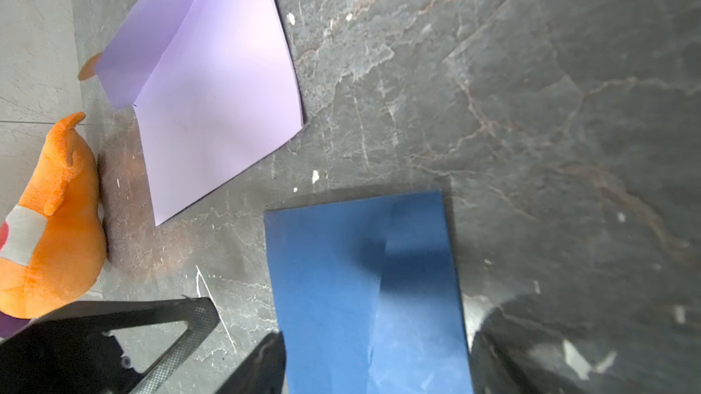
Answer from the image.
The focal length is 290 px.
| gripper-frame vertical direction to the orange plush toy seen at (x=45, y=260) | Down. |
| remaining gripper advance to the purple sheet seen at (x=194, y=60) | 14.1 cm. |
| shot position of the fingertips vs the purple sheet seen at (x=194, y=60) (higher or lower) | Lower. |
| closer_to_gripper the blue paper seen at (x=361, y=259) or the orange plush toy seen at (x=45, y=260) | The blue paper. |
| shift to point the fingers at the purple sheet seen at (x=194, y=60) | Left 12.4 cm / up 6.7 cm. |
